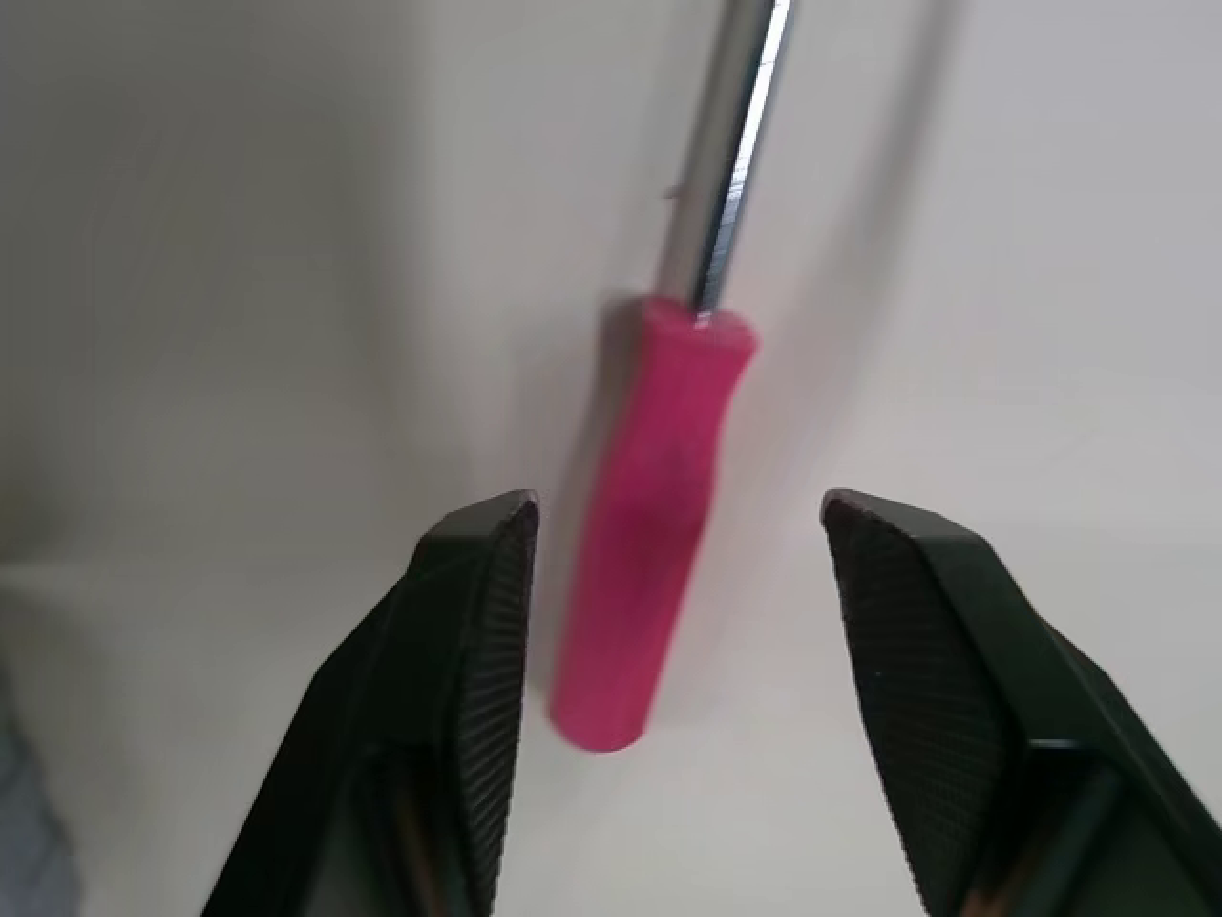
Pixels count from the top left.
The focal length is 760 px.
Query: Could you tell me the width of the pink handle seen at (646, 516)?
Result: 1.9 centimetres
